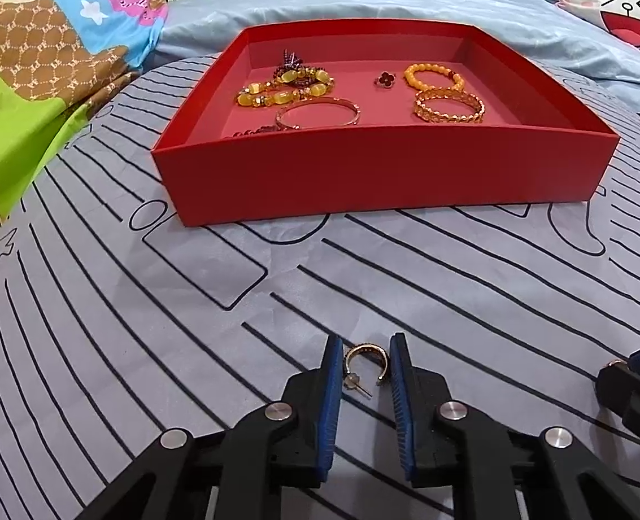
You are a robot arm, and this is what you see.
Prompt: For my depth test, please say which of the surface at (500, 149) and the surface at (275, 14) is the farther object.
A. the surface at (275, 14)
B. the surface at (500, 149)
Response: A

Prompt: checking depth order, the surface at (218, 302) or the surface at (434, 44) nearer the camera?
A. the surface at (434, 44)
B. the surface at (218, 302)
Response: B

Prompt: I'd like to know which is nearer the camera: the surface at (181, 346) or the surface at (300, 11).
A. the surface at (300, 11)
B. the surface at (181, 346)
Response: B

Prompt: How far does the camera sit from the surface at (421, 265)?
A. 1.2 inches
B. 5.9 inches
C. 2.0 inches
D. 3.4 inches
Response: B

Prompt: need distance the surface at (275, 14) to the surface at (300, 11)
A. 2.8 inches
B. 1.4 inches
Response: B

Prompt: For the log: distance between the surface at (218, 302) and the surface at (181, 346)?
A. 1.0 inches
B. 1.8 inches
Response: A

